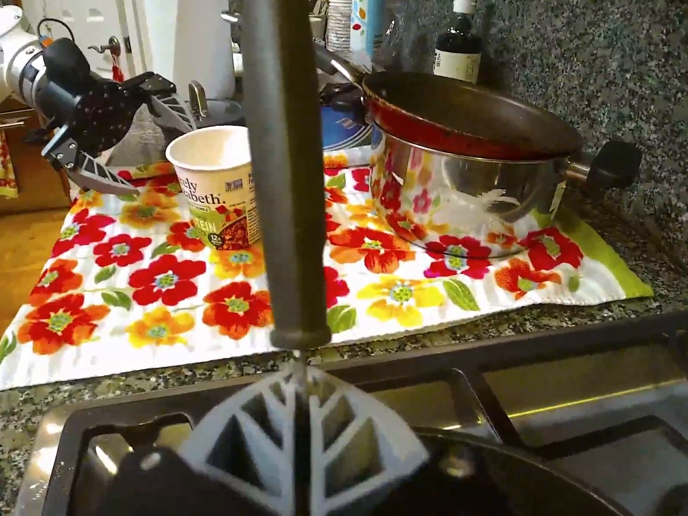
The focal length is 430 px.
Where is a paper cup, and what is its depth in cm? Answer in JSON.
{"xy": [209, 195], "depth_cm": 36.7}
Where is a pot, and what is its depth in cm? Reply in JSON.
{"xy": [432, 195], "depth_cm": 36.7}
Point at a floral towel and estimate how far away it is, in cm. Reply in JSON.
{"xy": [130, 295], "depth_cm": 35.4}
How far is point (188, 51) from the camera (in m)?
0.72
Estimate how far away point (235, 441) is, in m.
0.09
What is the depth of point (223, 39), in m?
0.77
